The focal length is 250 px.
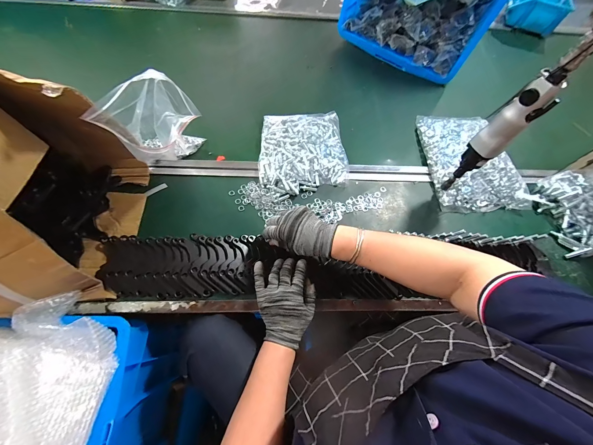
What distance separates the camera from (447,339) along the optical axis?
25.7cm

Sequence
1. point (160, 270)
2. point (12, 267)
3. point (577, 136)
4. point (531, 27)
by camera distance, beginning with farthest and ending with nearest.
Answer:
point (531, 27), point (577, 136), point (160, 270), point (12, 267)

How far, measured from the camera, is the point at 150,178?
55.3 cm

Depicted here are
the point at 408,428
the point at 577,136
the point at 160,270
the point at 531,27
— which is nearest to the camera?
the point at 408,428

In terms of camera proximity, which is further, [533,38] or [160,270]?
[533,38]

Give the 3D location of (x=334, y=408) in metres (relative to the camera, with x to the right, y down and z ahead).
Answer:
(0.039, 0.189, 0.254)

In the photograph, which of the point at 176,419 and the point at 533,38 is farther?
the point at 533,38

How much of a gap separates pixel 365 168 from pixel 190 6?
2.800ft

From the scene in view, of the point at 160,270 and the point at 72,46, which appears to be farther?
the point at 72,46

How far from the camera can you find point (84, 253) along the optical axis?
18.64 inches

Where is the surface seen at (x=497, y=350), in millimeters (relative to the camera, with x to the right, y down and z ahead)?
(181, 116, 226)

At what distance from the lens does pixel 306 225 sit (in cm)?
41.5

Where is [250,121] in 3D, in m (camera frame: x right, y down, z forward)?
(-0.133, -0.290, 0.719)

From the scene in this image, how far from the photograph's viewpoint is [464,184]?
1.811 feet

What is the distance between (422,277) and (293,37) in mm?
817

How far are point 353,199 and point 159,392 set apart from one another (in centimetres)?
61.6

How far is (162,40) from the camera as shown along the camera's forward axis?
769 millimetres

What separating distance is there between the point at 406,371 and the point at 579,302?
171 millimetres

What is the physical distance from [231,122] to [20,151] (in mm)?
447

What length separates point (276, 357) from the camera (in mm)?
405

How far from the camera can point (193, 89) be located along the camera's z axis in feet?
2.289

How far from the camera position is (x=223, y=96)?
2.337ft

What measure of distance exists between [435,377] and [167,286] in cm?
42.3
